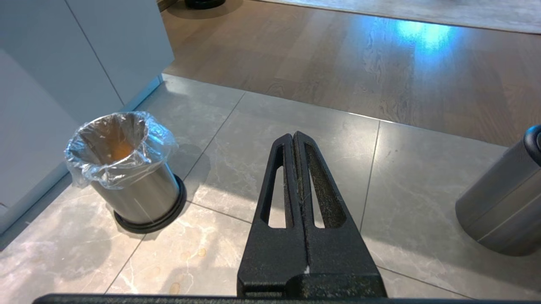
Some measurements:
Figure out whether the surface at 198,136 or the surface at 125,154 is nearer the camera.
The surface at 125,154

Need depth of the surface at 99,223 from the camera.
82.5 cm

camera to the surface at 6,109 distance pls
69.1 cm

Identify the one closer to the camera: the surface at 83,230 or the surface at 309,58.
The surface at 83,230

